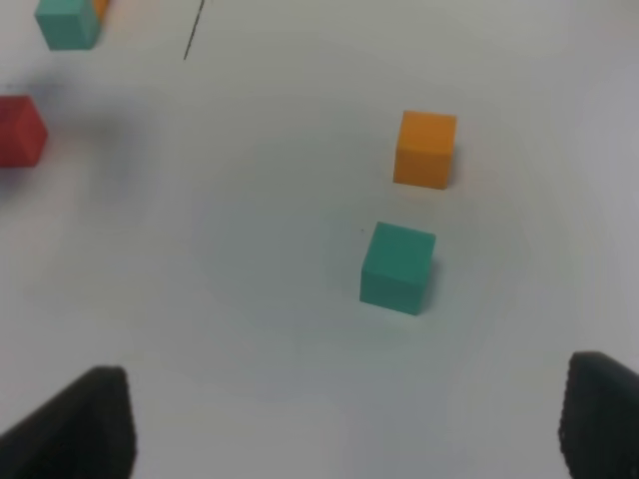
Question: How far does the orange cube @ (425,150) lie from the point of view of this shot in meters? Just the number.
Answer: 0.437

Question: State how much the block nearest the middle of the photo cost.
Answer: Can't tell its price from the photo

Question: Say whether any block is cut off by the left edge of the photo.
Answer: Yes, a block is partly cut off at the left edge.

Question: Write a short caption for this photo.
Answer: Colorful blocks on a pale surface

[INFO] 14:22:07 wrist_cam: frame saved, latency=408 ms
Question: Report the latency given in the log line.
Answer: 408 ms

